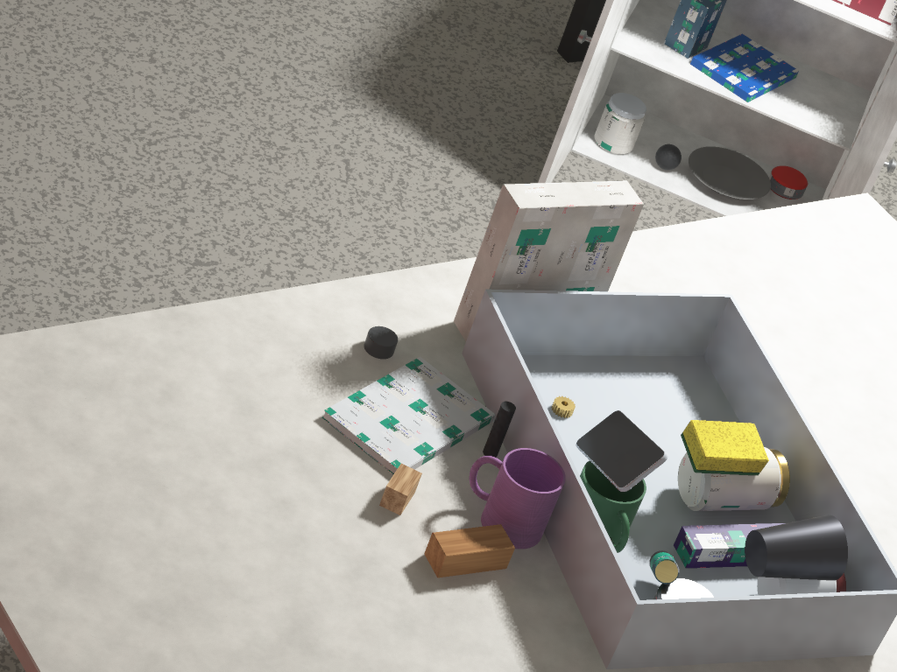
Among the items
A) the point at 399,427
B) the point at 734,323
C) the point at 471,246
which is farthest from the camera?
the point at 471,246

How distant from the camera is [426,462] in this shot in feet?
10.259

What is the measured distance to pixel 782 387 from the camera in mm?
3282

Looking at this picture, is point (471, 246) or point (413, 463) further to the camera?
point (471, 246)

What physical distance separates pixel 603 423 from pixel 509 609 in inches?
12.18

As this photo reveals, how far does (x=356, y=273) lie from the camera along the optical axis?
14.658 ft

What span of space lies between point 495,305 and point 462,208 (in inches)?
59.70

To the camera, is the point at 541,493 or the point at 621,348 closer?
the point at 541,493

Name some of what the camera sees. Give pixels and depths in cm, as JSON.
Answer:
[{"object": "battery", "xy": [664, 567], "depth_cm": 300.2}, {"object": "sponge", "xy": [724, 448], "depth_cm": 313.1}]

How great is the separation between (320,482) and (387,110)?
6.627 ft

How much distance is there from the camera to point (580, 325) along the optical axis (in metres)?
3.361

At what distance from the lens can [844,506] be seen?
3137 millimetres

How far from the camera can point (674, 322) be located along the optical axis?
341.7cm

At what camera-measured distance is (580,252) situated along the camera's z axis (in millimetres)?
3310

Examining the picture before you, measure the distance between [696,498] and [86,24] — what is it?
2212 mm

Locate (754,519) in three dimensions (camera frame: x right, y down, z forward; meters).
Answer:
(0.425, 0.255, 3.224)

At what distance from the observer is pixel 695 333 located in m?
3.448

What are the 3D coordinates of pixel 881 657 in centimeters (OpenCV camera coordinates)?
(57.4, 42.7, 308.1)
